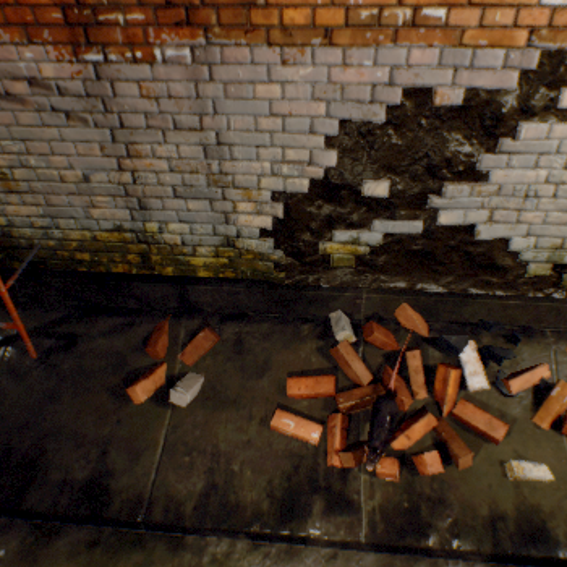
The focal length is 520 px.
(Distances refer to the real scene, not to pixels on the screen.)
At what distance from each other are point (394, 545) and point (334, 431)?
70 centimetres

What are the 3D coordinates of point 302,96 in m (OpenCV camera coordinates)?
(0.10, -1.00, 2.75)

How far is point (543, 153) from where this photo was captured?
2.85m

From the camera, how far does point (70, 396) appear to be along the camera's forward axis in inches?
138

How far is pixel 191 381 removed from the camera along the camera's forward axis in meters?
3.45

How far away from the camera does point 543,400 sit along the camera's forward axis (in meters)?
3.29

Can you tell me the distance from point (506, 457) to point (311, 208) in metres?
1.93

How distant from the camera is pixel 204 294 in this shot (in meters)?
3.64

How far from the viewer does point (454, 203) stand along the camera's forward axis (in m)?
3.08

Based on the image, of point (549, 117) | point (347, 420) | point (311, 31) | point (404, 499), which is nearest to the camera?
point (311, 31)

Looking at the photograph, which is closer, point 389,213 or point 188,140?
point 188,140

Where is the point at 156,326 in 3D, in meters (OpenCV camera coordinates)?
(-0.90, 0.30, 3.67)

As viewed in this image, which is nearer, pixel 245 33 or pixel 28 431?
pixel 245 33

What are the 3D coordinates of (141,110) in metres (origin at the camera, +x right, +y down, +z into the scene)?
(-0.80, -0.97, 2.89)

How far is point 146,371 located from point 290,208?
1502mm

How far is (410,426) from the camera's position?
3.22 m

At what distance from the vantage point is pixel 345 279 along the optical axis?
357 centimetres

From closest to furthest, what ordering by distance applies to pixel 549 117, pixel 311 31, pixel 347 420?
pixel 311 31
pixel 549 117
pixel 347 420

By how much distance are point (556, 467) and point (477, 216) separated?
62.0 inches

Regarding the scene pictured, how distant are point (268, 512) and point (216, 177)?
6.52 ft

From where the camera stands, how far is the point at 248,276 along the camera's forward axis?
3.64m

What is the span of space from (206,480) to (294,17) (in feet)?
8.54

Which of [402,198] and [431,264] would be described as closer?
[402,198]
